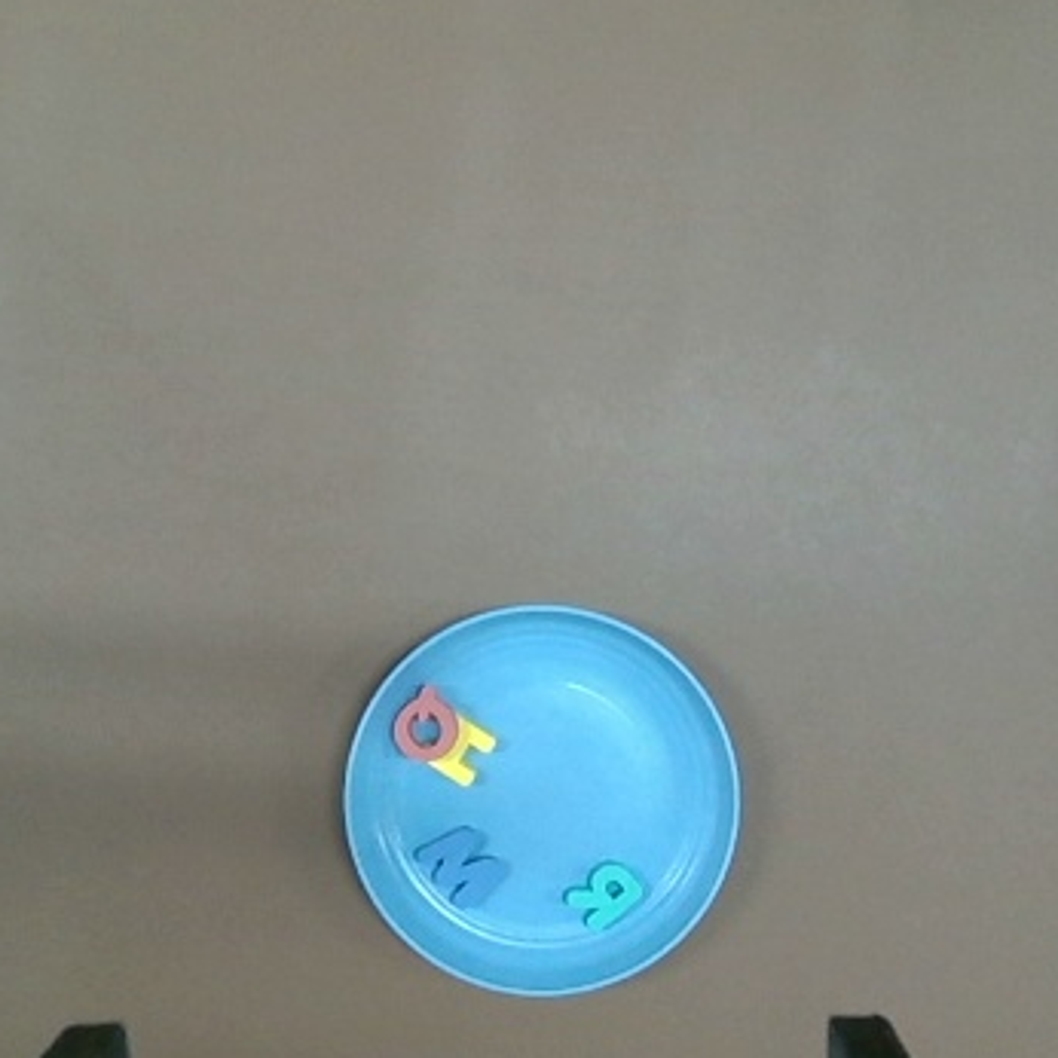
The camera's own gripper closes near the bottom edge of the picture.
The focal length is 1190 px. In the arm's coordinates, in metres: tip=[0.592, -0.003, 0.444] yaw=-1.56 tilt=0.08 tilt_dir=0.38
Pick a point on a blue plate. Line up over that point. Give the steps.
Blue plate: at (674, 738)
Going straight down, the gripper lands at: (556, 683)
Offset right in the image ≈ 0.060 m
Offset up in the image ≈ -0.029 m
Image right, in the arm's axes = (cos(yaw), sin(yaw)) = (cos(-1.56), sin(-1.56)) = (0.011, -1.000)
Image up, in the arm's axes = (-sin(yaw), cos(yaw)) = (1.000, 0.011)
Move = offset right × image right + offset up × image up = 0.060 × (0.011, -1.000) + (-0.029) × (1.000, 0.011) = (-0.028, -0.060) m
New position = tip + move = (0.592, -0.003) + (-0.028, -0.060) = (0.564, -0.063) m
Distance to move = √((-0.028)² + (-0.060)²) = 0.066 m
Lined up to begin with (within 0.02 m)? 0.066 ≥ 0.02, so no
